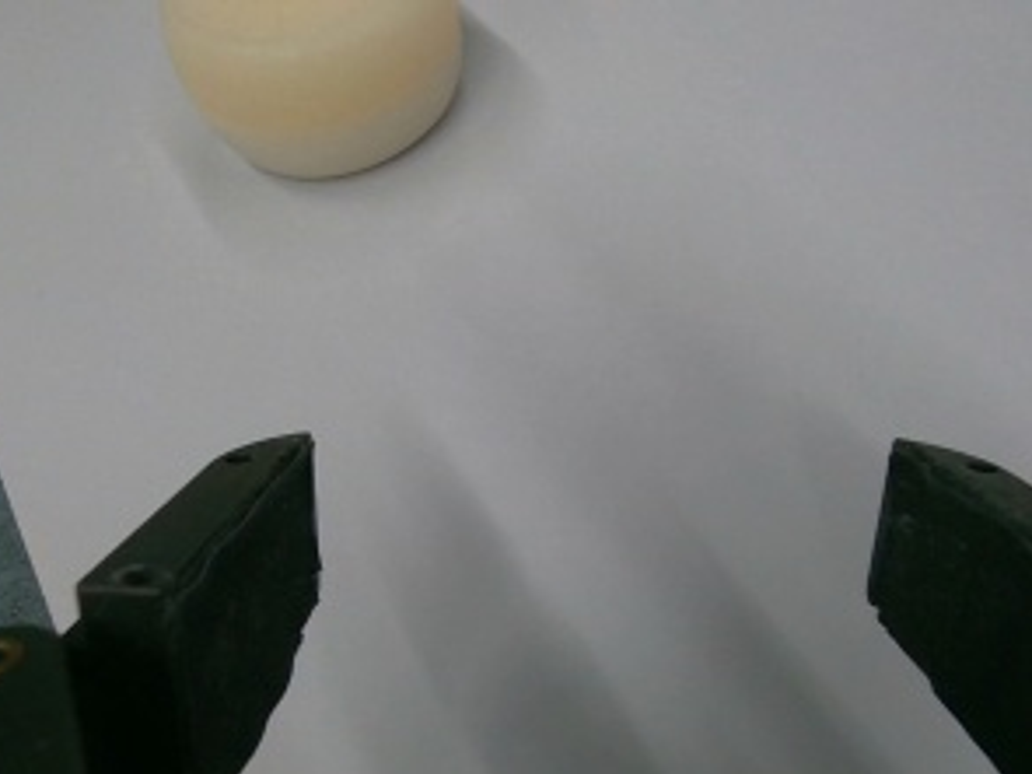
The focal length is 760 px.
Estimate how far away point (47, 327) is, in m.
0.17
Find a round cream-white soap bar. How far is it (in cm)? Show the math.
Position in the image: (316, 78)
Edge pixels: (187, 89), (453, 89)
Size in the image = 453 - 187 = 266 px
True size ≈ 5.8 cm
Distance = focal length * true size / size in the image = 760 * 5.8 / 266 = 16.6 cm
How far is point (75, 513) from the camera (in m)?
0.15
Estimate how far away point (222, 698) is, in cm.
6.9
